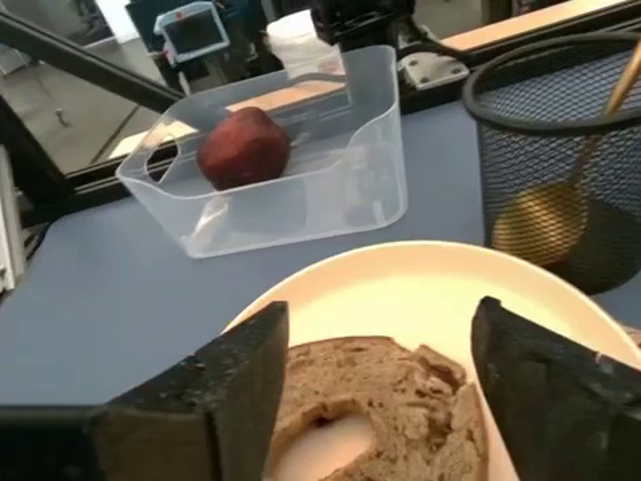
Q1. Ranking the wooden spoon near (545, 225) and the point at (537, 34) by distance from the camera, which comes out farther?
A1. The point at (537, 34).

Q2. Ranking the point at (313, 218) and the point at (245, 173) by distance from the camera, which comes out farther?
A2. The point at (245, 173).

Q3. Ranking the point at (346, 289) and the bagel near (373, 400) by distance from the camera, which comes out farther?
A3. The point at (346, 289).

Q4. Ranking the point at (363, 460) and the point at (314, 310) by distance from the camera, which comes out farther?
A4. The point at (314, 310).

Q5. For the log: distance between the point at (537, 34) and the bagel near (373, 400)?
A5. 41.2 centimetres.

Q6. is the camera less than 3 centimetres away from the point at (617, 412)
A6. No.

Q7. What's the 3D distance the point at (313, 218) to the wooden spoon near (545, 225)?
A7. 14.6 centimetres.

